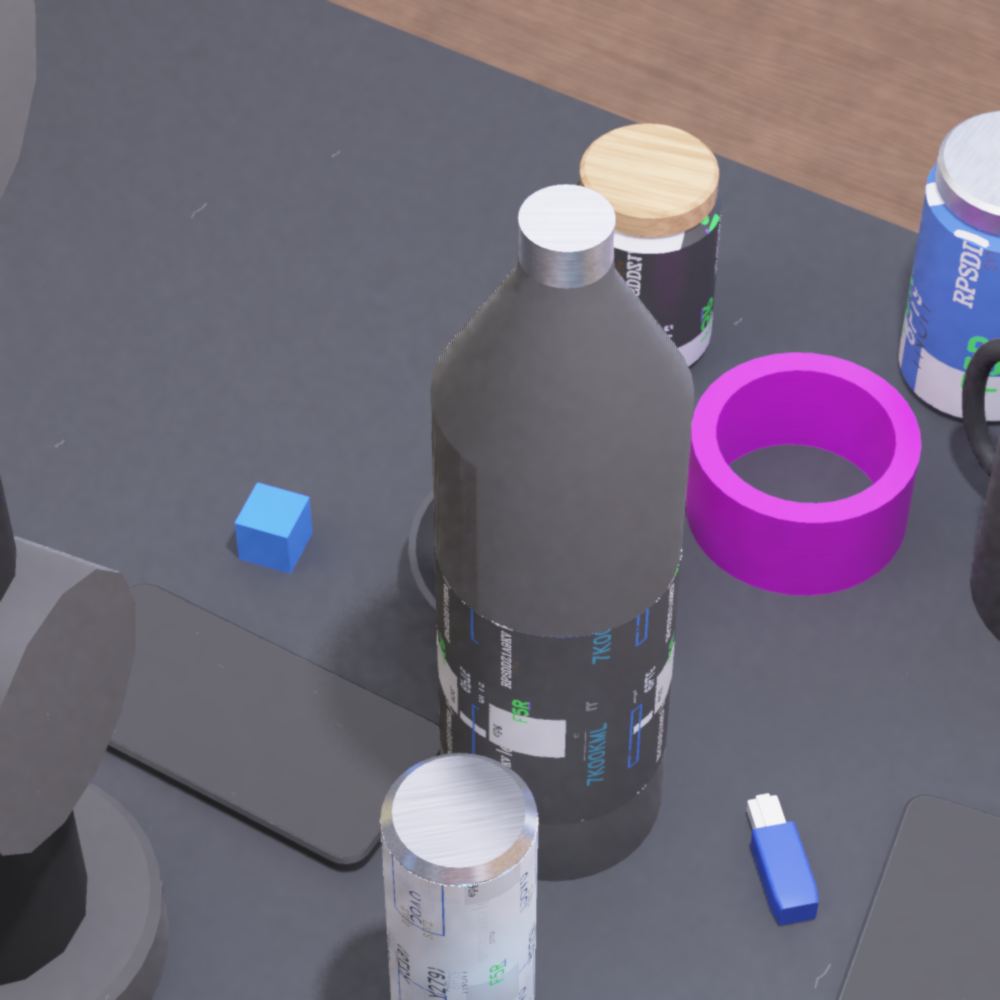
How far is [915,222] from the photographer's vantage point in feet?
7.638

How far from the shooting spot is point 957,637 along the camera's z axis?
1.115 metres

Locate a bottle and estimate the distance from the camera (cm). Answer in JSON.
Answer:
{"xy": [562, 534], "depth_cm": 87.7}

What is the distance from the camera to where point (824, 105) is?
7.968 feet

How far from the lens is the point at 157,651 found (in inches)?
43.27

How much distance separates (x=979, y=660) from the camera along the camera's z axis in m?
1.107

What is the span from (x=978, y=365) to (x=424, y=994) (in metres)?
0.363

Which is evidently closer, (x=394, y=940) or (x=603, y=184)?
(x=394, y=940)

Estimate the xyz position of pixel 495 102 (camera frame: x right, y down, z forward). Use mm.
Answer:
(-2, -199, 1335)

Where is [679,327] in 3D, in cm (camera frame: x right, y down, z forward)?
(8.0, -7.7, 118.4)

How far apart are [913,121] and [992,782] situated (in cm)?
143.4

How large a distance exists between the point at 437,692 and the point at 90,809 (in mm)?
158

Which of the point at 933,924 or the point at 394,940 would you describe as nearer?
the point at 394,940

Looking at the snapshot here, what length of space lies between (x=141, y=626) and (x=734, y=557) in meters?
0.250

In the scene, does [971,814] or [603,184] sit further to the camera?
[603,184]

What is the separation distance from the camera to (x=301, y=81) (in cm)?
134.5

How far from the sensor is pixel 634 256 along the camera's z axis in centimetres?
114.6

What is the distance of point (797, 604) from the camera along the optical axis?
44.33 inches
